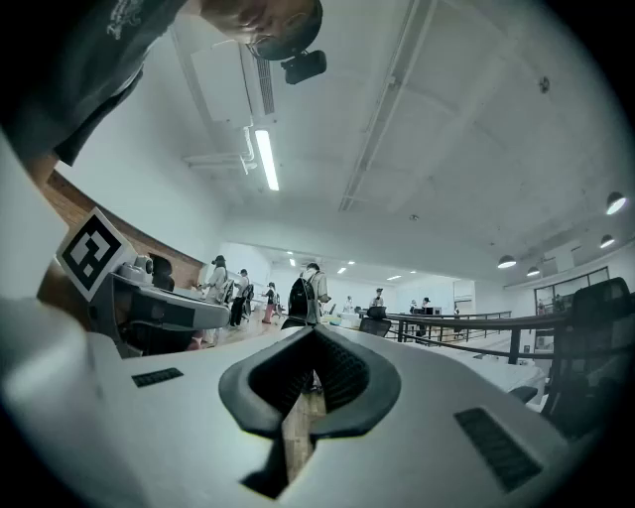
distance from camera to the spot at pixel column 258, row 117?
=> 178.7 centimeters.
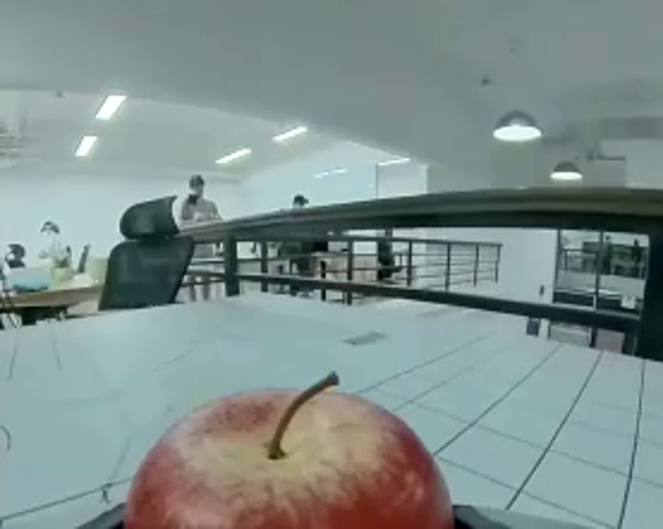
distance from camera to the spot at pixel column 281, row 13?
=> 324.4 centimeters.
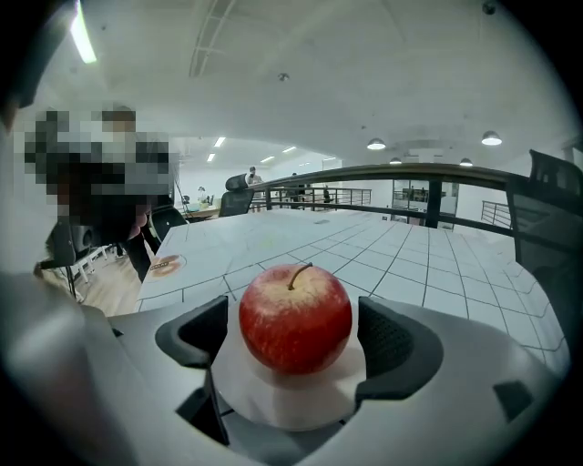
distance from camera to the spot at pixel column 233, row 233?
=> 48.5 centimeters.
